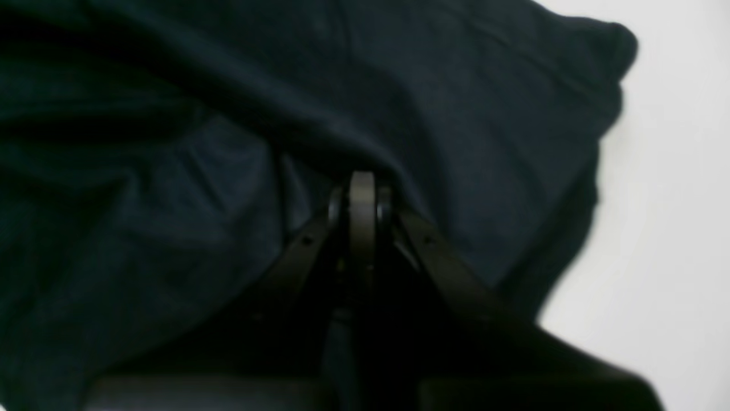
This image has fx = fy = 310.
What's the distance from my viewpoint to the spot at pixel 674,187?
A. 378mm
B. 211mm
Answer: B
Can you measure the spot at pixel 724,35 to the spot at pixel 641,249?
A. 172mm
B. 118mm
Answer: A
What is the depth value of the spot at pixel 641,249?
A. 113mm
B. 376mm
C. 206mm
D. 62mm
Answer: C
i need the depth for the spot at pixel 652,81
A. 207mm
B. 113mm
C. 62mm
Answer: A
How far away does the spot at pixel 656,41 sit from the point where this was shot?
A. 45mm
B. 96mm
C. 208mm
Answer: C
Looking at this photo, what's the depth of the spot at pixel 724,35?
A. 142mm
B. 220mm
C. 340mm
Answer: B
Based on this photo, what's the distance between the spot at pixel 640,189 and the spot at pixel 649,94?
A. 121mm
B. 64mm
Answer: B
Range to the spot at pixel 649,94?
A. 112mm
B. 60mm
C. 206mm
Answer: C
